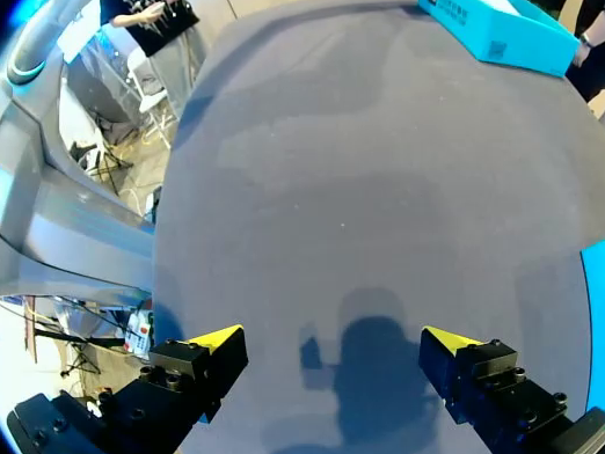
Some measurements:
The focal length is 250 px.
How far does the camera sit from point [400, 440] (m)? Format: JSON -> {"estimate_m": 0.175}
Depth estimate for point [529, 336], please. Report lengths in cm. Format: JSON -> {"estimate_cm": 16.7}
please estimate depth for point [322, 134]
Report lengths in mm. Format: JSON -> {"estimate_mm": 329}
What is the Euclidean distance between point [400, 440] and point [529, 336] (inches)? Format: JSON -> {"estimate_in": 7.6}
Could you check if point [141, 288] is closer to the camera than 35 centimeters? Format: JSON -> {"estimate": false}
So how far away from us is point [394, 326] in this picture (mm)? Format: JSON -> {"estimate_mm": 225}
